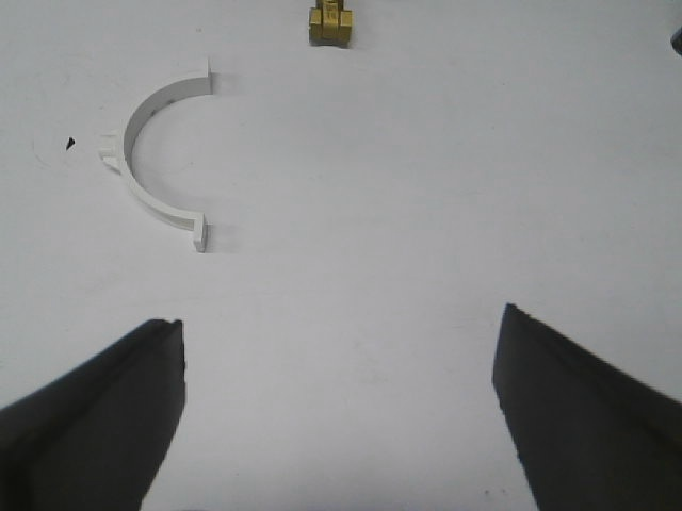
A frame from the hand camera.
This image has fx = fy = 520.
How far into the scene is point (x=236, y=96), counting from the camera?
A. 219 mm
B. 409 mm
B. 409 mm
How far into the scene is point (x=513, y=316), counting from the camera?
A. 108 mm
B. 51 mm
A. 108 mm
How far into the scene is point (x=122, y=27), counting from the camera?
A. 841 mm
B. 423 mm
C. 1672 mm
B. 423 mm
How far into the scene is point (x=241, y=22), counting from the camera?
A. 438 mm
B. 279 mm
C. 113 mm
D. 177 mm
A. 438 mm
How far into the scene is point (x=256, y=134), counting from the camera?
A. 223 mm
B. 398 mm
B. 398 mm
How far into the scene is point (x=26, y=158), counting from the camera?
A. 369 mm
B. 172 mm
A. 369 mm
